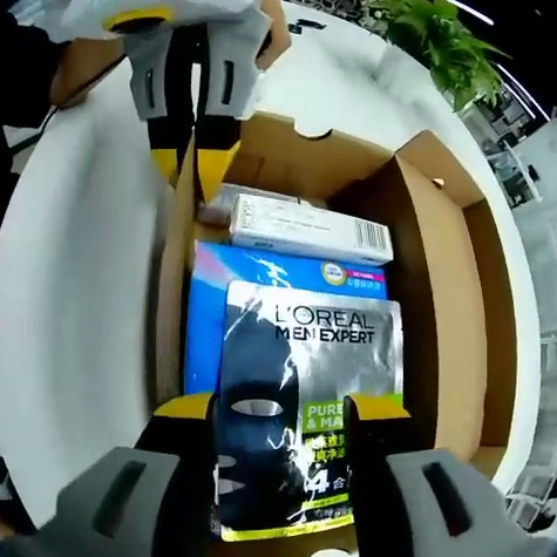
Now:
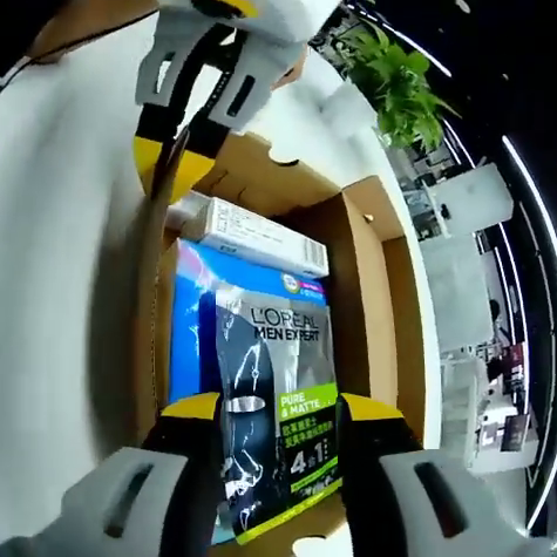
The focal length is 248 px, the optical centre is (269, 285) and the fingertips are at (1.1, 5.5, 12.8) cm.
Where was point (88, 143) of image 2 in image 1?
[130, 164]
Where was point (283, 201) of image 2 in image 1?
[334, 178]
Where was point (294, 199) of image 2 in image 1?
[346, 174]
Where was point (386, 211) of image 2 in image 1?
[455, 171]
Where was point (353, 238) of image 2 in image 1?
[415, 209]
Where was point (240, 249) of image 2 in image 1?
[276, 243]
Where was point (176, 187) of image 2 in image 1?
[202, 186]
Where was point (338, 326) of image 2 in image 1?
[409, 322]
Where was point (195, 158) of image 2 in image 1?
[210, 154]
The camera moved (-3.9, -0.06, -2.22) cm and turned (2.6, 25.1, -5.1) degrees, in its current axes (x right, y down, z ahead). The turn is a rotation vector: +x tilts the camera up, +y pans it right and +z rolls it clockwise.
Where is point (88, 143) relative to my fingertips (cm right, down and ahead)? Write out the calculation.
In image 1: (130, 164)
Lens distortion: too large to triangulate
Depth by eye ≈ 15.5 cm
Right of the camera ≈ -16.8 cm
Down from the camera ≈ -13.2 cm
From the fingertips = (right, down, depth) - fingertips = (-16.8, -13.2, 15.5) - (1.1, 5.5, 12.8) = (-17.9, -18.7, 2.7) cm
Between the fingers? no
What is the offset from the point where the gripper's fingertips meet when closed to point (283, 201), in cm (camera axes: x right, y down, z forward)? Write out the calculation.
In image 1: (334, 178)
Lens distortion: too large to triangulate
Depth by eye ≈ 23.5 cm
Right of the camera ≈ 1.4 cm
Down from the camera ≈ -8.3 cm
From the fingertips = (right, down, depth) - fingertips = (1.4, -8.3, 23.5) - (1.1, 5.5, 12.8) = (0.3, -13.8, 10.7) cm
Between the fingers? no
